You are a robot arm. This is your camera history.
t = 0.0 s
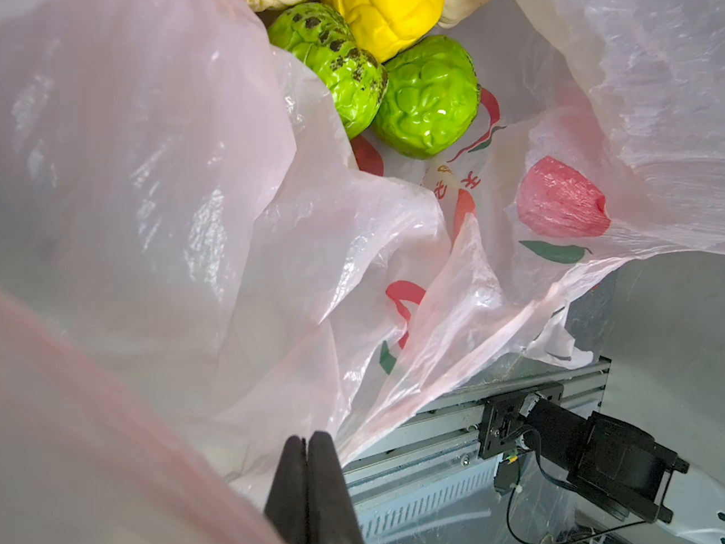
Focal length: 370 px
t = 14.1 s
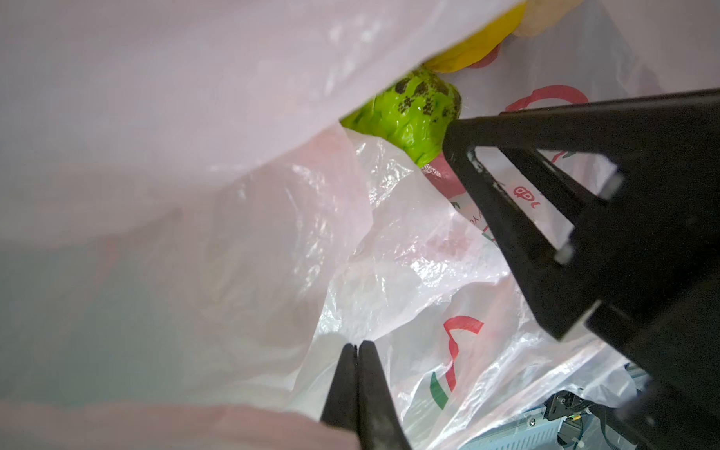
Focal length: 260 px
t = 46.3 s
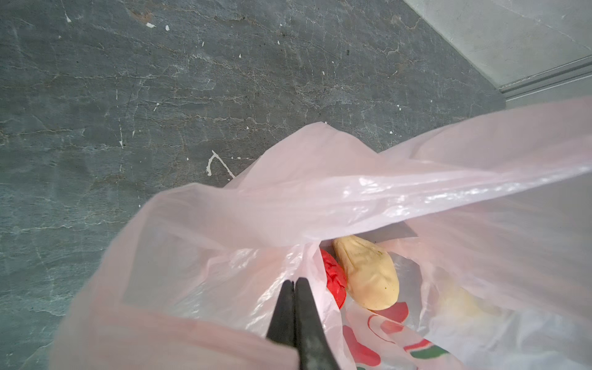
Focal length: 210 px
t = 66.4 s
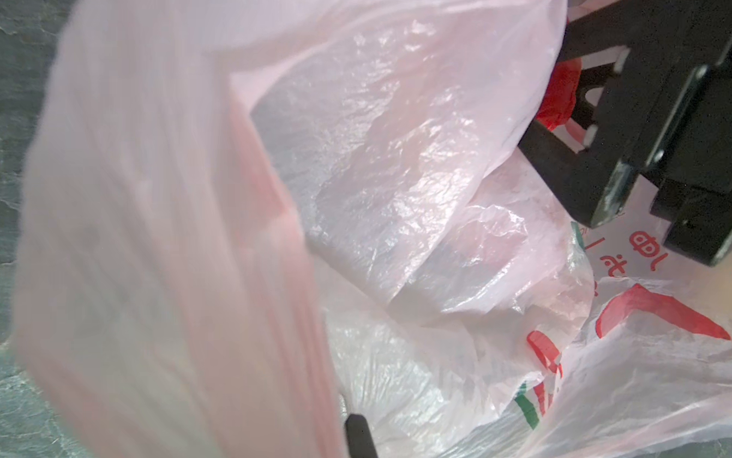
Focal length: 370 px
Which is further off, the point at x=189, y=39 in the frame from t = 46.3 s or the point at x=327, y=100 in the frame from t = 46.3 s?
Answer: the point at x=327, y=100 in the frame from t = 46.3 s
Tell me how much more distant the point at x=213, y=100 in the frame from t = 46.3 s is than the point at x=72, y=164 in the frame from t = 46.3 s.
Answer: 5.5 centimetres
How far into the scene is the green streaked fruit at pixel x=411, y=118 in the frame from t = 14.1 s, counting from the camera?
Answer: 13.2 centimetres
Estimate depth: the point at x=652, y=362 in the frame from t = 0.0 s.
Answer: 73.0 centimetres
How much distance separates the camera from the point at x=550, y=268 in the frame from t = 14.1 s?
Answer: 9.0 centimetres
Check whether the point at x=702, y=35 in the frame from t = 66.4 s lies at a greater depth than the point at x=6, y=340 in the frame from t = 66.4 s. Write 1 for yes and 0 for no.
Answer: 0
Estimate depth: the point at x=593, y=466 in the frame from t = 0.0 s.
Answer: 45.9 centimetres
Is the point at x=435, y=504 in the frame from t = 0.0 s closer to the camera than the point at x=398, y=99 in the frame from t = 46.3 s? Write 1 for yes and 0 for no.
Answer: 0
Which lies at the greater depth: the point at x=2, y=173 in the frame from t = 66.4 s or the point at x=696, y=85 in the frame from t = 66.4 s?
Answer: the point at x=2, y=173 in the frame from t = 66.4 s
